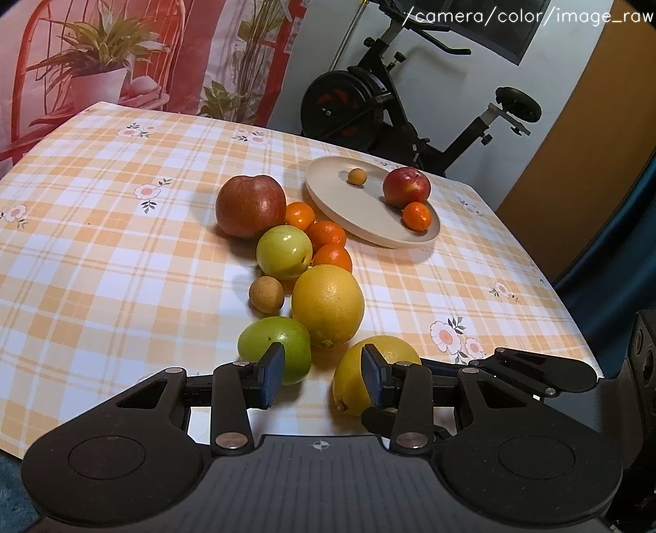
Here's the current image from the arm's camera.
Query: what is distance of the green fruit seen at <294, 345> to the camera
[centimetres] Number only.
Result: 18.2
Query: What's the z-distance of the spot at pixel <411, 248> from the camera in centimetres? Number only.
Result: 34.8
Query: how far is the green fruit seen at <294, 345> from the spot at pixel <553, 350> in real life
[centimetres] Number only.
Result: 39.0
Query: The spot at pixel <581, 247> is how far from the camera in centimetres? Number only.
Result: 69.5
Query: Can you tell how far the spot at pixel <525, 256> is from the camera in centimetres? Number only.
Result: 51.4
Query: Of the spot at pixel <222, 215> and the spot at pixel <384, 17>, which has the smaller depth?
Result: spot at pixel <222, 215>
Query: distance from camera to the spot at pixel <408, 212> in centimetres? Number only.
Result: 39.0
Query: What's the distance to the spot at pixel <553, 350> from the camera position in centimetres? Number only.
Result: 34.0
